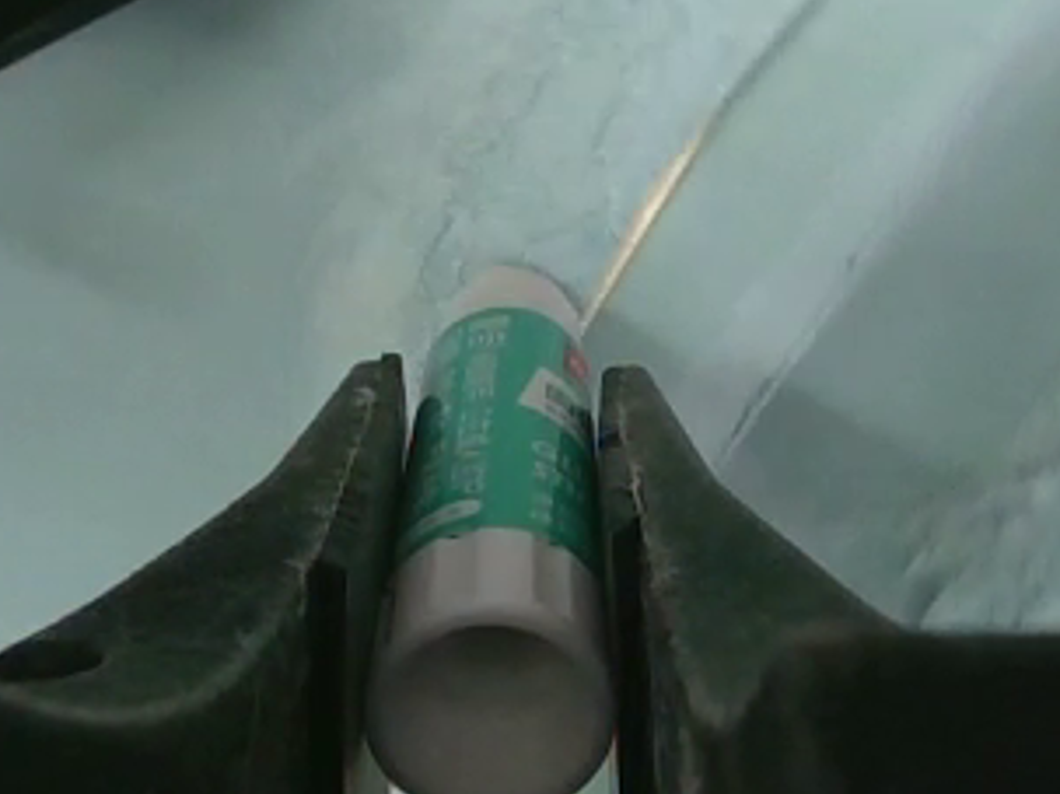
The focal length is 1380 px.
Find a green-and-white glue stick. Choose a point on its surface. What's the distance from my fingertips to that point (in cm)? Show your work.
Where the fingertips would meet: at (520, 400), depth: about 14.9 cm
Green-and-white glue stick: at (488, 690), depth: about 10.2 cm
Ahead = object depth - fingertip depth = 10.2 - 14.9 = -4.7 cm
Right of the fingertips: about -0.1 cm
Down from the fingertips: about 1.6 cm
Total distance = sqrt(ahead^2 + right^2 + down^2) = sqrt((-4.7)^2 + (-0.1)^2 + 1.6^2) = 5.0 cm
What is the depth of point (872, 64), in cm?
17.4
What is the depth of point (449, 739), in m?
0.103
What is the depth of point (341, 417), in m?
0.126
